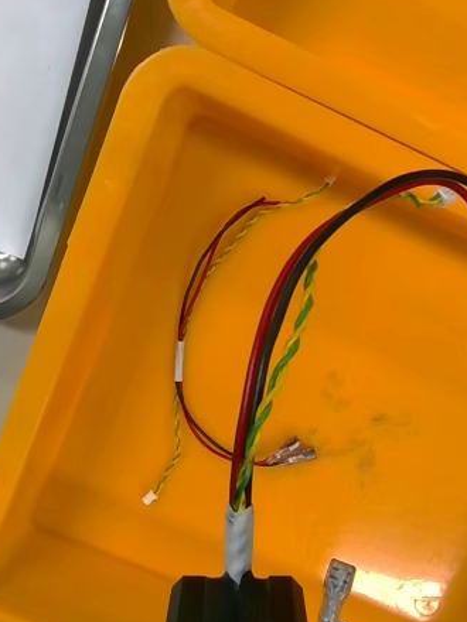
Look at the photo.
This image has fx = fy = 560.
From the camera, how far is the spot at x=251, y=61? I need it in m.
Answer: 0.215 metres.
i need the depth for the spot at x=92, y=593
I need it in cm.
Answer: 32.2 centimetres.
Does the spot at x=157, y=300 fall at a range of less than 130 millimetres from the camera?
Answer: No.
